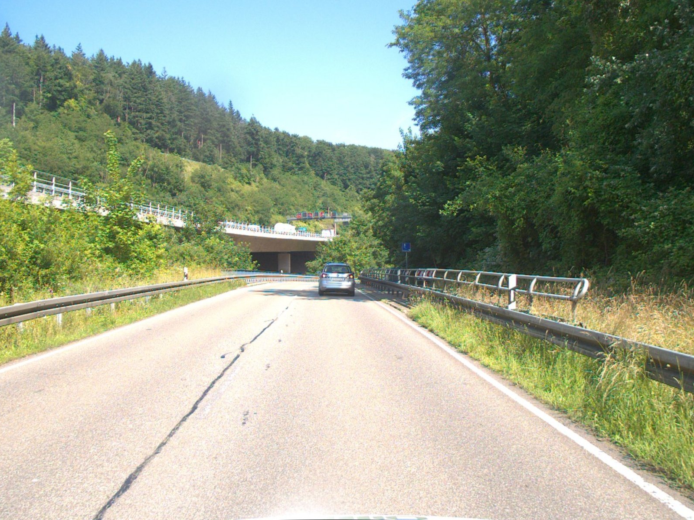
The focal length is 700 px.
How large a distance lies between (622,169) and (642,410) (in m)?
12.9

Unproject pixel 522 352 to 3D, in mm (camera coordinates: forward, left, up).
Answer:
(10443, -2596, -1309)

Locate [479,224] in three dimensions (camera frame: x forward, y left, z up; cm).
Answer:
(3327, -626, 161)

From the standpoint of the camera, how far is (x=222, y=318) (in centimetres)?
1934

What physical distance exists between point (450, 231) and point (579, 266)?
1412cm

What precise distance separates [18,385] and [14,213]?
1191cm

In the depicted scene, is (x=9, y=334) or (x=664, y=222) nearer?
(x=9, y=334)

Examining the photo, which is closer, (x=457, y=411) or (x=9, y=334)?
(x=457, y=411)

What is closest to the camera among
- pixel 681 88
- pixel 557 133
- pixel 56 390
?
pixel 56 390

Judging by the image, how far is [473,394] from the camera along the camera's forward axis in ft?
27.9

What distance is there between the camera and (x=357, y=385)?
8.88 meters

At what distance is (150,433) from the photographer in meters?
6.28

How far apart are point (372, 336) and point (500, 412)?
7530 mm

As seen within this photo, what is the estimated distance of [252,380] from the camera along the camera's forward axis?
9150mm

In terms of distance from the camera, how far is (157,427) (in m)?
6.48

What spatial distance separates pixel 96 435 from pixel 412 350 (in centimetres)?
732

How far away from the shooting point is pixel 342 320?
18941 mm

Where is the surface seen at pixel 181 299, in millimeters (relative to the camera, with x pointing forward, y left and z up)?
(24709, 5848, -1344)

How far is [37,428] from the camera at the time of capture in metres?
6.38

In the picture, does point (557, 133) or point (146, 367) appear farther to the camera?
point (557, 133)

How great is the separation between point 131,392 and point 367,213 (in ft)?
222

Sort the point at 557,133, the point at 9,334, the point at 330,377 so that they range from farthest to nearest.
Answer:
the point at 557,133 > the point at 9,334 > the point at 330,377

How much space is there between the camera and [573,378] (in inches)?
324
